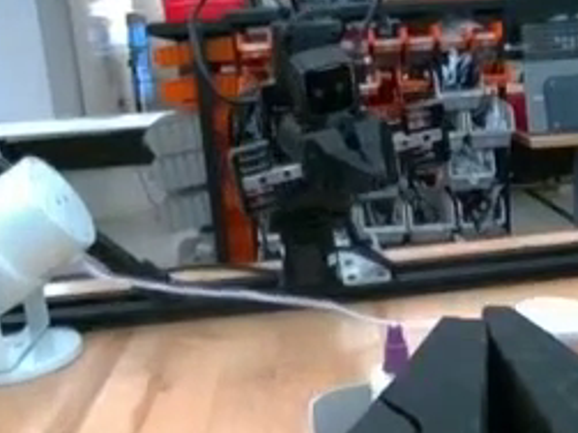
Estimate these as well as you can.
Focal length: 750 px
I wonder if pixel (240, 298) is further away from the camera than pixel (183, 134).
No

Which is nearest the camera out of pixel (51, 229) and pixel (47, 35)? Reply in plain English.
pixel (51, 229)

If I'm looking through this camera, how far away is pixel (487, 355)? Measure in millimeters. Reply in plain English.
Pixel (487, 355) sits about 84 mm away.

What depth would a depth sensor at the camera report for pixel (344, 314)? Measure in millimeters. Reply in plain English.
I'd say 732 mm.

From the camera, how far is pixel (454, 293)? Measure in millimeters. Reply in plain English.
750 mm, roughly.

